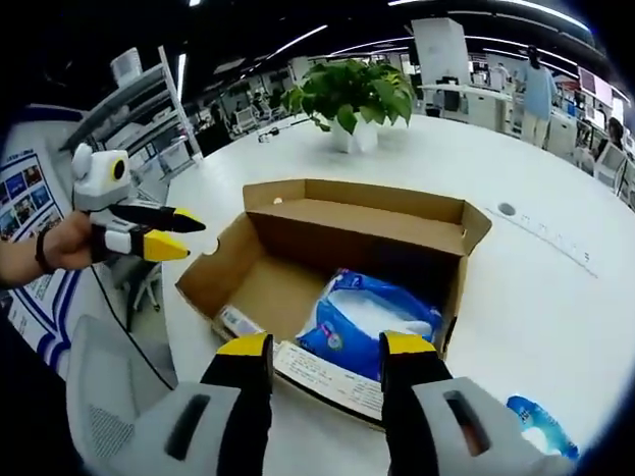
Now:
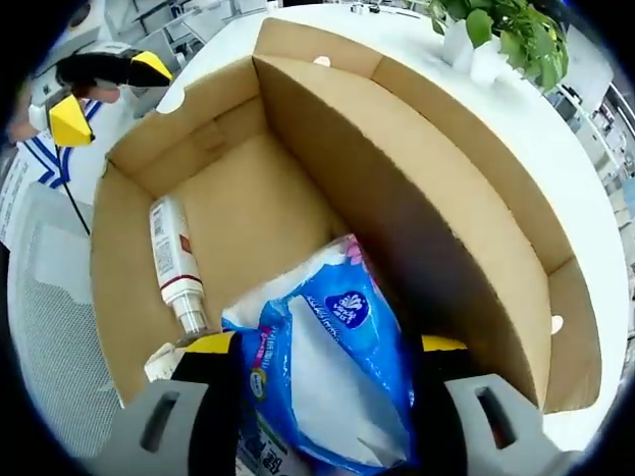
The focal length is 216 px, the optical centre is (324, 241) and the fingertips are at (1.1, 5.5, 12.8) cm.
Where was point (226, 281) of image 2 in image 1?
[287, 329]
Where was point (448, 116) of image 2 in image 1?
[354, 194]
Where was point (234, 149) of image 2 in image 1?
[252, 268]
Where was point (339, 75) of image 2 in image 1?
[291, 204]
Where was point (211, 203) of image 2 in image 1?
[256, 300]
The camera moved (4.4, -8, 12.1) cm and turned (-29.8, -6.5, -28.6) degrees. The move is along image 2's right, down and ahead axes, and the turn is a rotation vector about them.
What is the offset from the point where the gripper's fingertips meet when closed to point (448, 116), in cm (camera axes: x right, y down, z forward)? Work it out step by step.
Match in image 1: (354, 194)
Lens distortion: too large to triangulate
Depth by eye ≈ 15.6 cm
Right of the camera ≈ 11.9 cm
Down from the camera ≈ -12.0 cm
From the fingertips = (right, down, depth) − fingertips = (11.9, -12.0, 15.6) − (1.1, 5.5, 12.8) = (10.8, -17.5, 2.8) cm
Is that point where the fingertips would close? no
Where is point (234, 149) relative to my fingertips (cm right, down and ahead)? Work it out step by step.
Match in image 1: (252, 268)
Lens distortion: too large to triangulate
Depth by eye ≈ 18.7 cm
Right of the camera ≈ -8.9 cm
Down from the camera ≈ -9.2 cm
From the fingertips = (right, down, depth) − fingertips = (-8.9, -9.2, 18.7) − (1.1, 5.5, 12.8) = (-10.0, -14.7, 5.9) cm
Is that point where the fingertips would close? no
